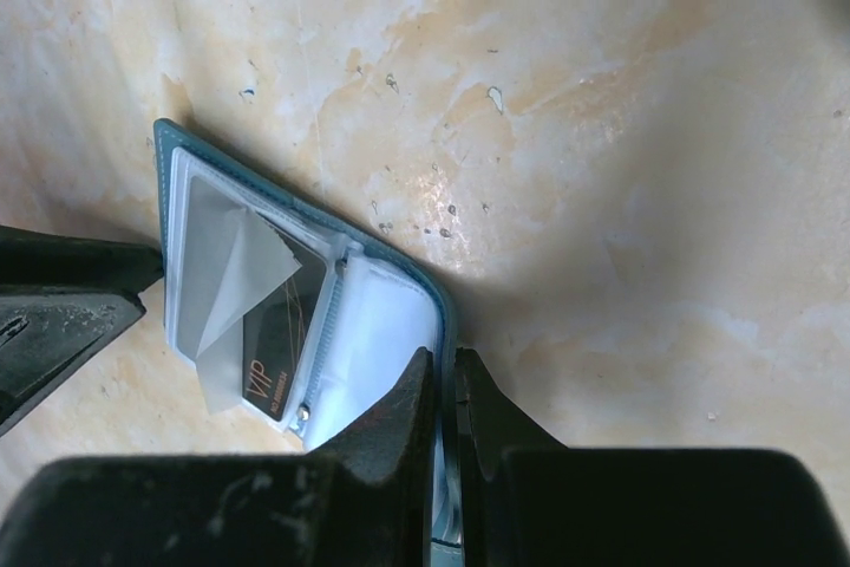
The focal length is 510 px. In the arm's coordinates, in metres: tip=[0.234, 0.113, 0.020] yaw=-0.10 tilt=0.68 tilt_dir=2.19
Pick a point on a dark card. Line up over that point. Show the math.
Dark card: at (278, 319)
Spot straight below the gripper: (465, 344)
Gap right in the image ≈ -0.067 m
Gap up in the image ≈ -0.003 m
Image right, in the arm's axes = (cos(yaw), sin(yaw)) = (cos(-0.10), sin(-0.10)) = (0.995, -0.100)
Image up, in the arm's axes = (-sin(yaw), cos(yaw)) = (0.100, 0.995)
Move = gap right × image right + gap up × image up = -0.067 × (0.995, -0.100) + (-0.003) × (0.100, 0.995) = (-0.067, 0.004) m
Goal = tip + move = (0.234, 0.113) + (-0.067, 0.004) = (0.167, 0.117) m
Length of the move = √((-0.067)² + 0.004²) = 0.067 m
Already lined up (within 0.02 m)? 0.067 ≥ 0.02, so no
